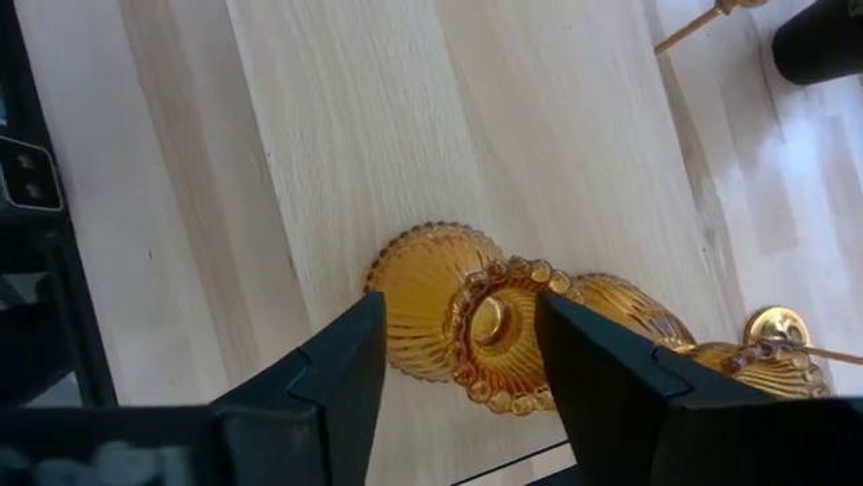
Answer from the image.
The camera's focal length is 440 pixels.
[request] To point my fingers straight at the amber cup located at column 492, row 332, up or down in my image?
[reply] Down.
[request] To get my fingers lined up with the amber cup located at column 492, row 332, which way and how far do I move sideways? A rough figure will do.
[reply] Right: 1 cm.
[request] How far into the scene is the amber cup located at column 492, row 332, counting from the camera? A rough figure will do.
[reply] 15 cm.
